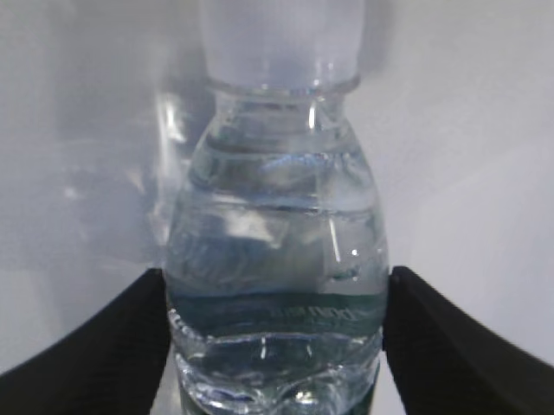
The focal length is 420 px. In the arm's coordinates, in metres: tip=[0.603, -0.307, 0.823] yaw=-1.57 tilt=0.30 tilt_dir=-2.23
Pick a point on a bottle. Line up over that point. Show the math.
Bottle: at (270, 176)
Where the gripper would land: (260, 237)
Error right in the image: about 0.005 m
Error up in the image: about 0.018 m
Image right, in the arm's axes = (cos(yaw), sin(yaw)) = (cos(-1.57), sin(-1.57)) = (0.001, -1.000)
Image up, in the arm's axes = (-sin(yaw), cos(yaw)) = (1.000, 0.001)
Move = error right * image right + error up * image up = 0.005 * (0.001, -1.000) + 0.018 * (1.000, 0.001) = (0.018, -0.005) m
Target = tip + move = (0.603, -0.307) + (0.018, -0.005) = (0.621, -0.312) m
Distance to move = sqrt(0.018^2 + (-0.005)^2) = 0.019 m
Lined up before moving (within 0.02 m)? 0.019 < 0.02, so yes
